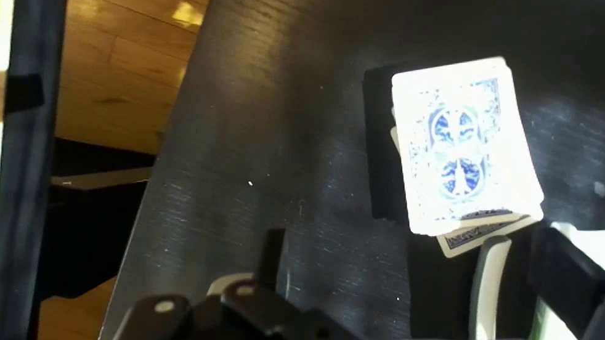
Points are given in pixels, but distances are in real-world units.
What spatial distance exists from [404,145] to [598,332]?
0.626 feet

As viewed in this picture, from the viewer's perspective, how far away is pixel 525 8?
266 millimetres

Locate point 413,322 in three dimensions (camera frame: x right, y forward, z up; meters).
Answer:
(0.071, 0.282, -0.098)

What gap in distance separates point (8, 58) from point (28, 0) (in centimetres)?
3.7

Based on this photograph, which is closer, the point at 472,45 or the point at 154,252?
the point at 472,45

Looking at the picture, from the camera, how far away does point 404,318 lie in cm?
28.3

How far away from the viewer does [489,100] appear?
265 mm

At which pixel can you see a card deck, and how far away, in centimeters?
(466,151), 26.6 centimeters

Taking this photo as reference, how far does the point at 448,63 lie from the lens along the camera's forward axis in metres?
0.272

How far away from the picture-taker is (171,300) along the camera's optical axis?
10.9cm

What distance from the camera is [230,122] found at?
0.941ft

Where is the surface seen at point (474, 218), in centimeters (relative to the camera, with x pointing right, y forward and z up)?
(10.5, 26.9, -3.0)

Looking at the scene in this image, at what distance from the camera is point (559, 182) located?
0.268 meters

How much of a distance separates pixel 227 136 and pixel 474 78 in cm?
15.4

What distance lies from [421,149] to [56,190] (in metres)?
0.300

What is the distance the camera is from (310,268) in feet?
0.944

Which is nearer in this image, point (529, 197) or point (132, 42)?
point (529, 197)

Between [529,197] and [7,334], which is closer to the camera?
[529,197]
